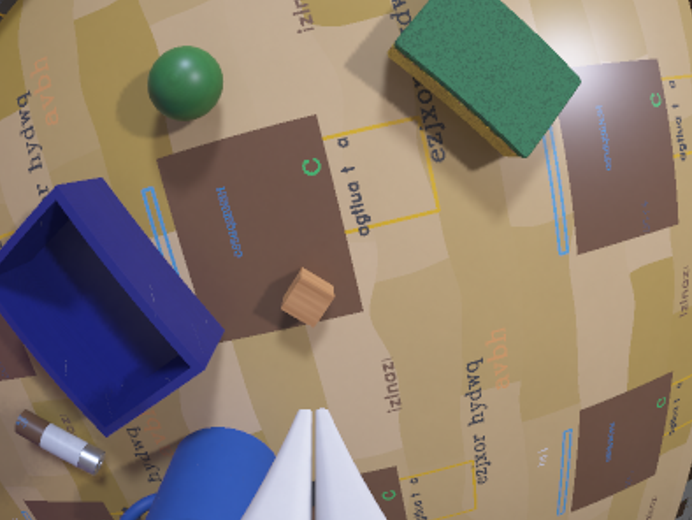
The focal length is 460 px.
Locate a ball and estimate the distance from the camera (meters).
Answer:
(185, 83), 0.193 meters

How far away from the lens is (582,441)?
0.305 meters

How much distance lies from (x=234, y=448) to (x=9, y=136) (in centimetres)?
24.8

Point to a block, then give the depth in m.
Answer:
(308, 297), 0.241 m

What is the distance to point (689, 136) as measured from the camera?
0.830 ft

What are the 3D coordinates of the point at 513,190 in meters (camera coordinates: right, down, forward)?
(0.100, -0.040, 0.255)

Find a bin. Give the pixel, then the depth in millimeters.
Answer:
[95,310], 254 millimeters

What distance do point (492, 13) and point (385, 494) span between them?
0.317 meters

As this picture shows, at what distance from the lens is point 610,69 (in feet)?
0.787

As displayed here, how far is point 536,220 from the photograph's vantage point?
0.260 m

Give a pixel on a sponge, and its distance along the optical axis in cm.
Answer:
[485, 65], 20.9 cm

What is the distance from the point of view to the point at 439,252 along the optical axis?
0.856 feet

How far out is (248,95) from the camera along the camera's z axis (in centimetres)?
23.3

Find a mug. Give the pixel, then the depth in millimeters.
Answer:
(197, 494), 215 millimeters

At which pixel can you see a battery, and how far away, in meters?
[60,441], 0.261 meters

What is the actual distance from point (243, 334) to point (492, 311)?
0.504 ft

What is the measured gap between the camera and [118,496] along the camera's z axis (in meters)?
0.295

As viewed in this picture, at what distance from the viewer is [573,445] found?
1.001ft

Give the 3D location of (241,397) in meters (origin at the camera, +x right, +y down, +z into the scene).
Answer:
(-0.066, 0.089, 0.277)
